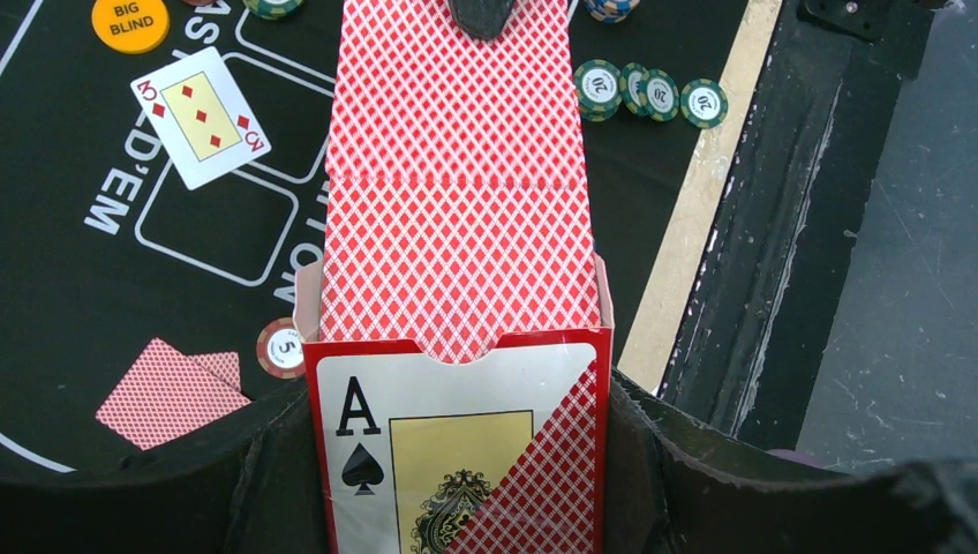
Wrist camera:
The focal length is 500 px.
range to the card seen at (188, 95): 0.35 m
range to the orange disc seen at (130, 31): 0.34 m
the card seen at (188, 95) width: 0.06 m
